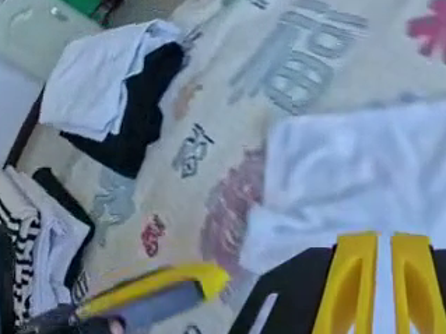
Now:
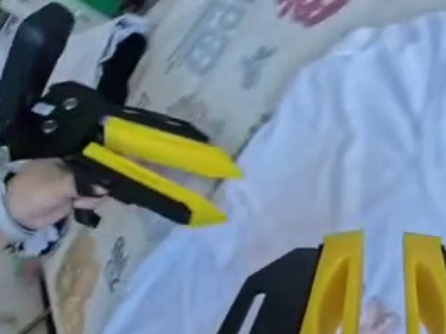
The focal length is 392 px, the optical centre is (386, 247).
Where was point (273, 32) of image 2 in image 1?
[414, 74]
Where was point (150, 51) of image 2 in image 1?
[194, 67]
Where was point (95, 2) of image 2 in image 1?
out of view
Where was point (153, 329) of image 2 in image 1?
out of view
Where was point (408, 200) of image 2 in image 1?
out of view
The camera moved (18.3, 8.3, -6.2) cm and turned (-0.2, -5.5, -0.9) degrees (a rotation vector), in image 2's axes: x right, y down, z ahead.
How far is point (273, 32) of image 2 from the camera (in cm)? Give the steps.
Match in image 1: (414, 74)
Lens distortion: too large to triangulate
Depth by eye ≈ 38.1 cm
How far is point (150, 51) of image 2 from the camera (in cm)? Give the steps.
Match in image 1: (194, 67)
Lens distortion: too large to triangulate
Depth by eye ≈ 54.0 cm
